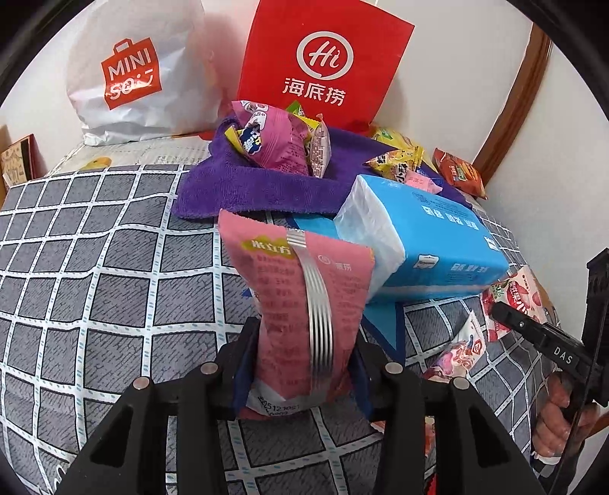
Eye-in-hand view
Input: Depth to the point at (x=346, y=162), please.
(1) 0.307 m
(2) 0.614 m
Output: (1) 0.307 m
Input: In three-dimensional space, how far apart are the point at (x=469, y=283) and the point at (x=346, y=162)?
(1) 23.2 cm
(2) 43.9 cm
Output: (1) 23.2 cm
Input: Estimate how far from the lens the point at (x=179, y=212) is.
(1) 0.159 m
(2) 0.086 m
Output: (1) 0.159 m
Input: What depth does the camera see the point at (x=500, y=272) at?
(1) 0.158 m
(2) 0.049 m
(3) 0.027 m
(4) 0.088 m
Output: (1) 0.158 m
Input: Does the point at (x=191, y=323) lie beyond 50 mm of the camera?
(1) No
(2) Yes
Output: (2) Yes
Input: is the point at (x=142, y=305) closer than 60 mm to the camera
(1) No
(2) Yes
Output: (1) No
